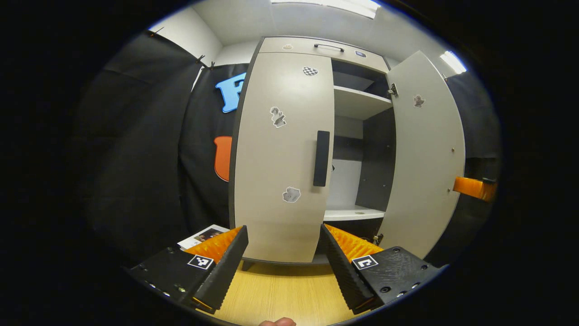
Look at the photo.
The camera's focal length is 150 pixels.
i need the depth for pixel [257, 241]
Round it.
~38 centimeters
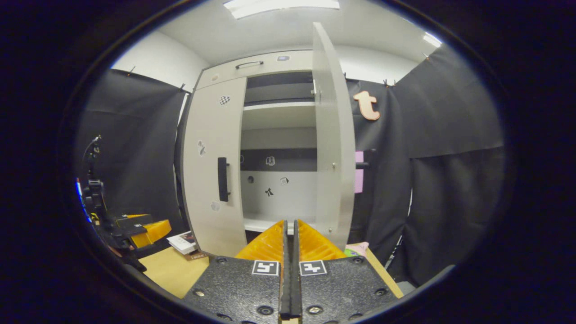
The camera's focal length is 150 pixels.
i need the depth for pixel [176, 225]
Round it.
~90 centimeters
